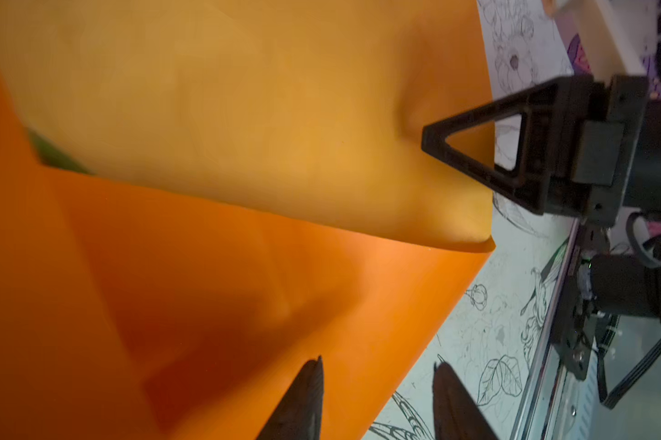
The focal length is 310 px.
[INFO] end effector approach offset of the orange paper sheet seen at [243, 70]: 9.2 cm
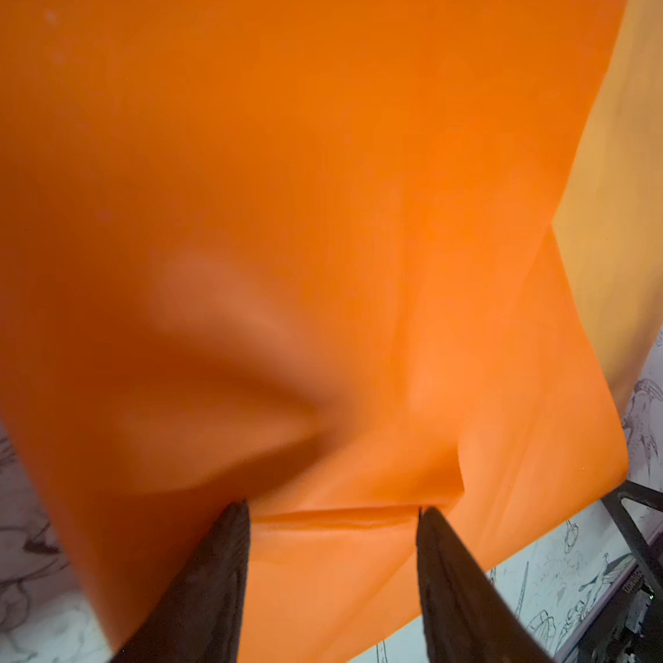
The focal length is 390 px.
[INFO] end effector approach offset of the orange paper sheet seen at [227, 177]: 1.7 cm
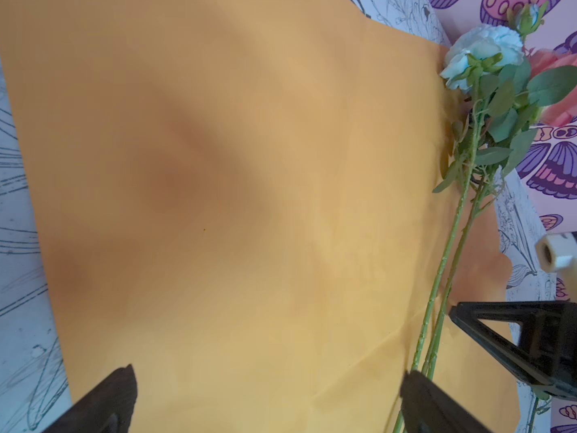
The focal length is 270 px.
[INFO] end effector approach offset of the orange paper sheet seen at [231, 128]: 12.3 cm
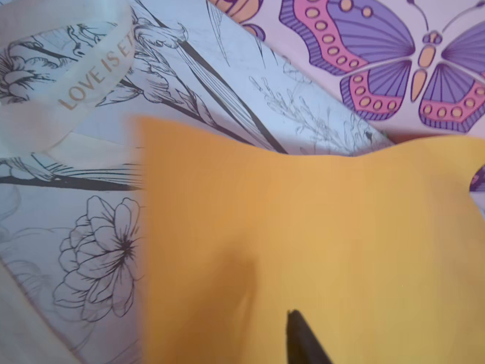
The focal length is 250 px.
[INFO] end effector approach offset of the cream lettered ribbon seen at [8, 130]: 5.7 cm
